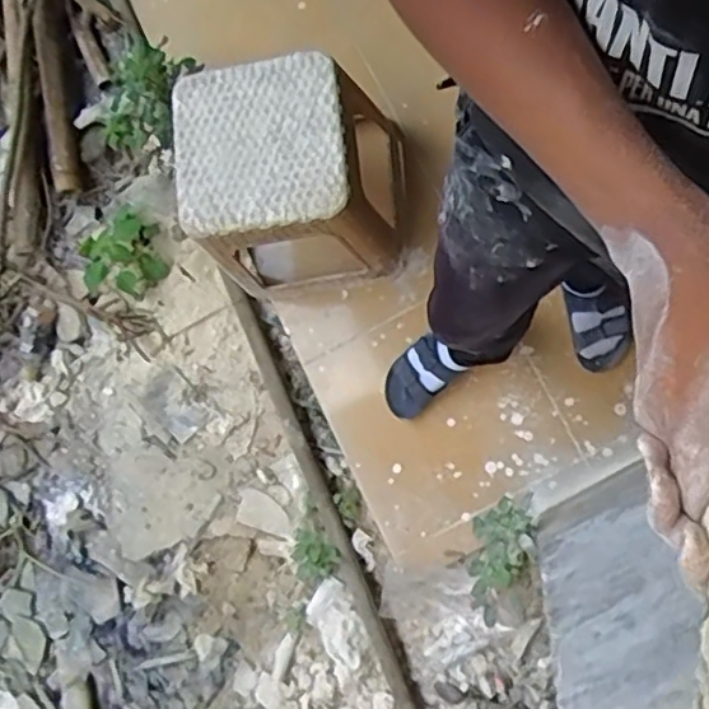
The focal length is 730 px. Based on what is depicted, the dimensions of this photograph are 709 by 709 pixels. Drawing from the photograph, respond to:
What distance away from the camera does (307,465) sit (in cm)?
140.5

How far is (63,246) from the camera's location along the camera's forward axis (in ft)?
5.09

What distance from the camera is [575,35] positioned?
335 millimetres

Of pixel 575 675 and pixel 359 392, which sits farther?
pixel 359 392

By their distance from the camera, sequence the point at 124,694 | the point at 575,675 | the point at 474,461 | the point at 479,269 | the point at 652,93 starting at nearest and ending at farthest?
1. the point at 652,93
2. the point at 575,675
3. the point at 479,269
4. the point at 474,461
5. the point at 124,694

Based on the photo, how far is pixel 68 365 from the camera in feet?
5.00

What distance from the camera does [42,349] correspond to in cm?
151.5

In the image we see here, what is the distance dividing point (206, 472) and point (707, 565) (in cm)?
126.9

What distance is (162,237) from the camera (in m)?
1.52

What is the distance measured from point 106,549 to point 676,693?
1297mm

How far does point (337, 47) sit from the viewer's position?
1470mm

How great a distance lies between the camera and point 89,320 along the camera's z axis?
151.8cm

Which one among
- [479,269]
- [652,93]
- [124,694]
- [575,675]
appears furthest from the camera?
[124,694]

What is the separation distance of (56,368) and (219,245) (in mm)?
526

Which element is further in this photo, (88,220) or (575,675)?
(88,220)

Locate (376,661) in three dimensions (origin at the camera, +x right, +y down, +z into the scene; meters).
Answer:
(0.044, 0.560, 1.398)

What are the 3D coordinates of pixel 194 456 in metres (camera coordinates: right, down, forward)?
(-0.307, 0.194, 1.475)

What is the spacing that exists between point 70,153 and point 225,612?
0.97 metres

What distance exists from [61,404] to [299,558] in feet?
1.86

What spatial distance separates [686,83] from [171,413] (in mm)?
1288

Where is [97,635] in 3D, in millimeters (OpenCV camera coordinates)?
(-481, 528, 1483)

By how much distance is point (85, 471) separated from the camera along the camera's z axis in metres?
1.51
